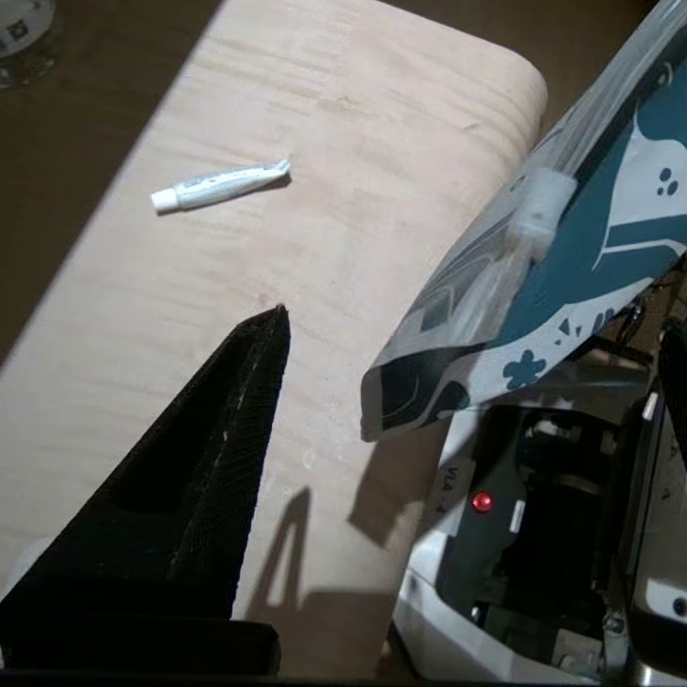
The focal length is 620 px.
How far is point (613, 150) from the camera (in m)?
0.162
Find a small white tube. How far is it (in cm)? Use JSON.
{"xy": [215, 187], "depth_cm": 32.0}
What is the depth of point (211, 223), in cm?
32.4
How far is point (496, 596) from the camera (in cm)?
80.3
